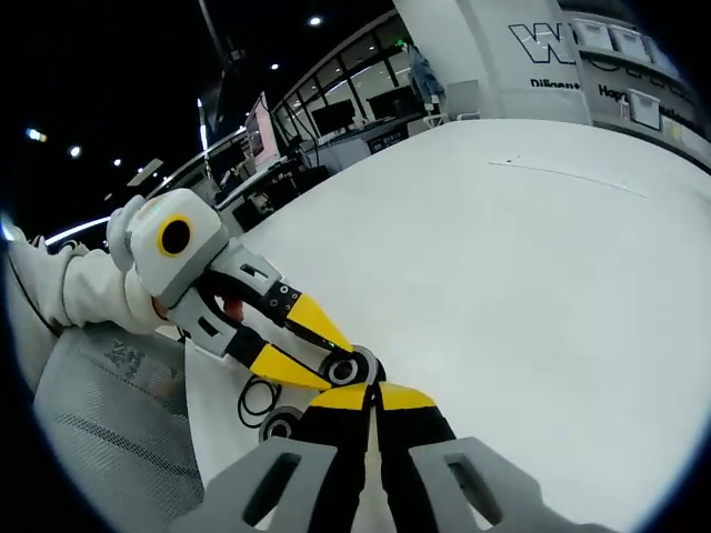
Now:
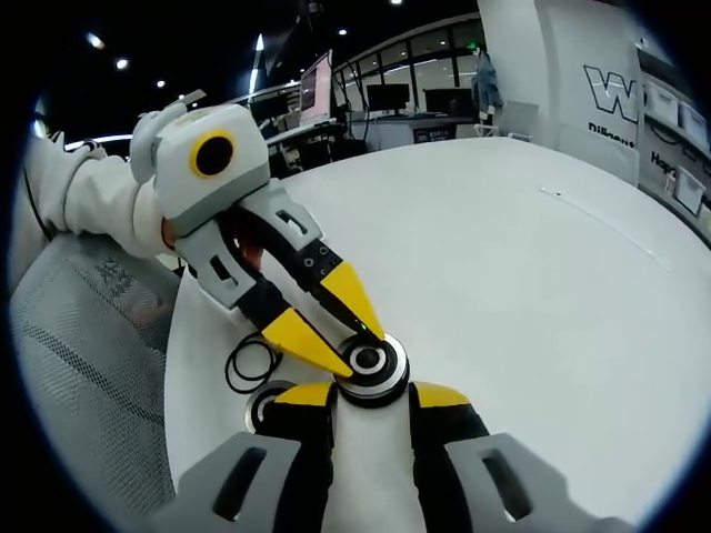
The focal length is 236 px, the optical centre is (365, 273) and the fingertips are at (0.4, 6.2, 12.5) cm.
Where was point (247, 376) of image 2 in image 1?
[256, 412]
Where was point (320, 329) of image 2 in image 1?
[298, 355]
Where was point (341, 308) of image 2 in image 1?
[310, 333]
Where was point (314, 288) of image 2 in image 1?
[285, 322]
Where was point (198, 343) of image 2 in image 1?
[213, 397]
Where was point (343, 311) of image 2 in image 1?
[312, 336]
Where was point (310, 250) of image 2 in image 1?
[273, 292]
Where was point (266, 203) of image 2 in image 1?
[230, 261]
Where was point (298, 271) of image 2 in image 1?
[269, 312]
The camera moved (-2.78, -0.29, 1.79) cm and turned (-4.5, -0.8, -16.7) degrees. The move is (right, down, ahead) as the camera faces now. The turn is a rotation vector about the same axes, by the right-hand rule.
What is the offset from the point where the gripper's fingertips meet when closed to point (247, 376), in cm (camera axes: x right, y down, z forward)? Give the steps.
Same point in image 1: (256, 412)
Lens distortion: too large to triangulate
Depth ≈ 13.9 cm
Right of the camera ≈ -8.3 cm
Down from the camera ≈ 7.3 cm
Offset = (right, down, depth) − fingertips = (-8.3, 7.3, 13.9) − (0.4, 6.2, 12.5) = (-8.7, 1.1, 1.4) cm
Would closing now pinch that exact spot? no
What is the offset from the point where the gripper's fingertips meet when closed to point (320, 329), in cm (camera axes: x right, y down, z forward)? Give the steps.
Same point in image 1: (298, 355)
Lens distortion: too large to triangulate
Depth ≈ 16.7 cm
Right of the camera ≈ -3.3 cm
Down from the camera ≈ 4.1 cm
Offset = (right, down, depth) − fingertips = (-3.3, 4.1, 16.7) − (0.4, 6.2, 12.5) = (-3.7, -2.1, 4.2) cm
Would closing now pinch that exact spot? no
